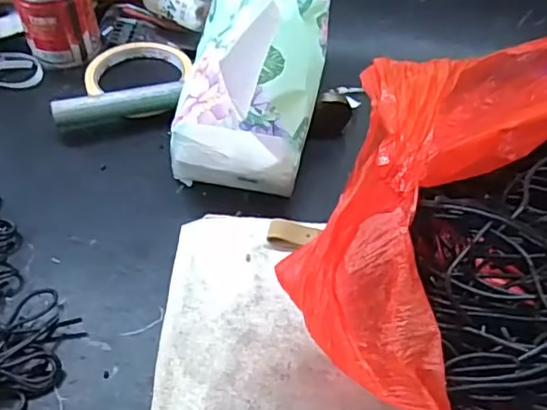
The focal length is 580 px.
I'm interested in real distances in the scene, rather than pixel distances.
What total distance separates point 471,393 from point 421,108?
14.1cm

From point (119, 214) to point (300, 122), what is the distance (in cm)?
14.7

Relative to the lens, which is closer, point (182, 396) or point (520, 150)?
point (182, 396)

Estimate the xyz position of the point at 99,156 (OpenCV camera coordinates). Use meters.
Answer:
(-0.139, -0.039, 0.460)

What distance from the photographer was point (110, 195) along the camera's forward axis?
0.430m

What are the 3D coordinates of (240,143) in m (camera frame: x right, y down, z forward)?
(-0.022, -0.041, 0.390)

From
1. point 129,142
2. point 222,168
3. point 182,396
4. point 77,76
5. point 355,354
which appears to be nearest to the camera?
point 355,354

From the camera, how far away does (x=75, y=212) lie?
416 mm

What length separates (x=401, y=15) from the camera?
0.553 metres

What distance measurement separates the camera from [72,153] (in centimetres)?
46.0

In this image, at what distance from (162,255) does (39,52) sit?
26.0 centimetres

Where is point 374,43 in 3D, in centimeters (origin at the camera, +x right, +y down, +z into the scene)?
(9.4, -15.0, 55.5)

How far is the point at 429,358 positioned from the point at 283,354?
8.7 cm

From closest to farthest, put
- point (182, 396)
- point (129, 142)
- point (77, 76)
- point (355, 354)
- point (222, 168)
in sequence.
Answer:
point (355, 354)
point (182, 396)
point (222, 168)
point (129, 142)
point (77, 76)

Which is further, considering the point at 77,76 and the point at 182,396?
the point at 77,76

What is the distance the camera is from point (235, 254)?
0.362 meters

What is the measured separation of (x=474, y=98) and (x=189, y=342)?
0.834 feet

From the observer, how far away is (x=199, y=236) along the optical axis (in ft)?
1.226

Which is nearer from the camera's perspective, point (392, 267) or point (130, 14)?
point (392, 267)

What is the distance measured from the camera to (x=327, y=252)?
0.261 meters

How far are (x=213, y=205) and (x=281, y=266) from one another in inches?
6.37

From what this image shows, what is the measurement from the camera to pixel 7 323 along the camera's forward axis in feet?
1.134

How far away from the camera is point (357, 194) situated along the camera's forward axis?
0.255 meters
